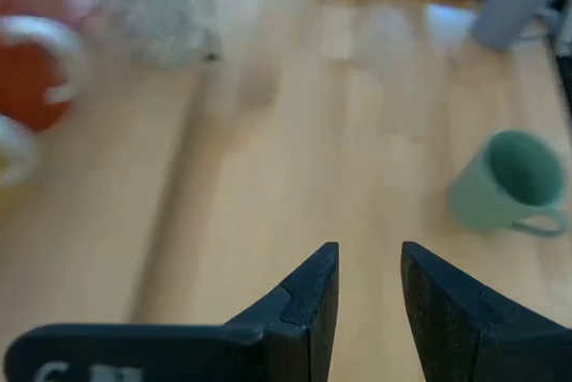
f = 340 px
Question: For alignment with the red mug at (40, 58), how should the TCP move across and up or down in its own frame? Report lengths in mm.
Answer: left 252, up 65

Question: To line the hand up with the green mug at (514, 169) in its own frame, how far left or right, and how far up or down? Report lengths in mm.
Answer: right 192, down 51

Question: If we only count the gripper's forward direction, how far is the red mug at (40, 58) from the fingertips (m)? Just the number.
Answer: 0.200

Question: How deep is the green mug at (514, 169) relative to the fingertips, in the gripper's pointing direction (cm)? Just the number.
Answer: 28.2

